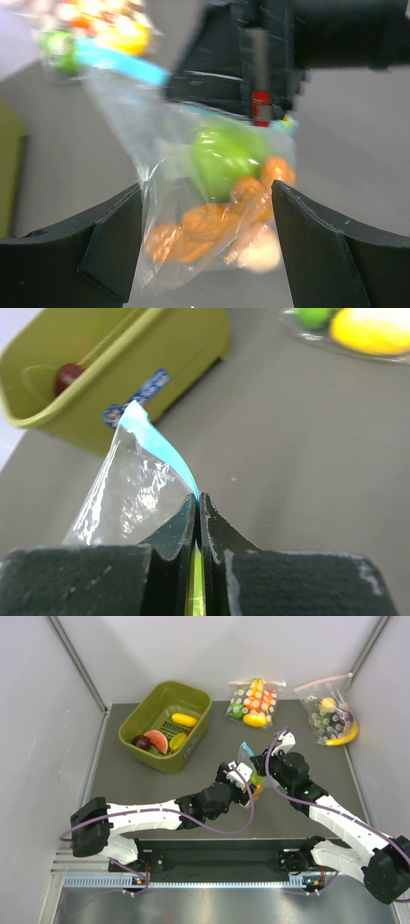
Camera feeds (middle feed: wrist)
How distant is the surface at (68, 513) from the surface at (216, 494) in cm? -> 29.3 centimetres
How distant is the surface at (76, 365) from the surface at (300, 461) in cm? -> 45.7 centimetres
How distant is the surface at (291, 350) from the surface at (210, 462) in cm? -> 23.0 centimetres
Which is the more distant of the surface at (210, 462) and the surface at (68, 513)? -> the surface at (68, 513)
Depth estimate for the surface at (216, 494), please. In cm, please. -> 36.0 centimetres
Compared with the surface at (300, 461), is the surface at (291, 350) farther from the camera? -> yep
